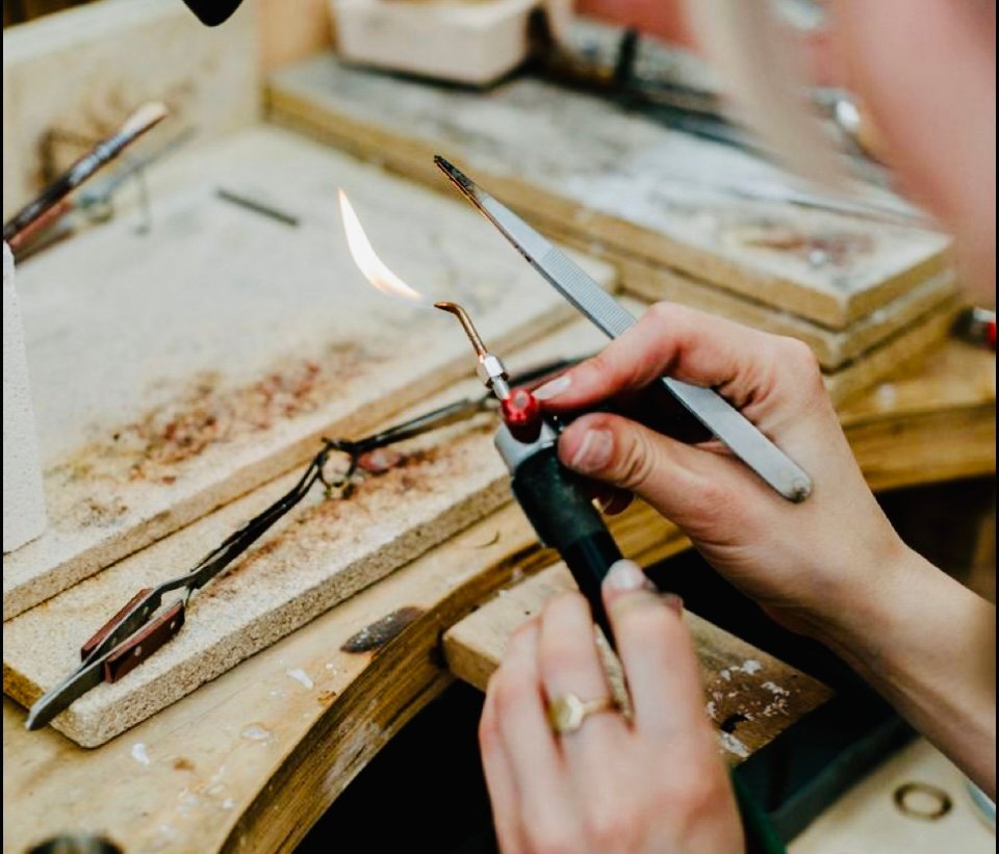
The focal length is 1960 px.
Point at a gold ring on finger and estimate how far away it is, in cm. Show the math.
Pixel: (575, 712)
Edges: (548, 719), (615, 701)
Size in the image = √((615 - 548)² + (719 - 701)²) = 69 px
Real size ≈ 1.9 cm
Depth = focal length × real size / size in the image = 1960 × 1.9 / 69 = 54.0 cm
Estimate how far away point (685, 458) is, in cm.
61.5
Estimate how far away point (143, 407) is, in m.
0.741
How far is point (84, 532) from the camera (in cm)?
67.2
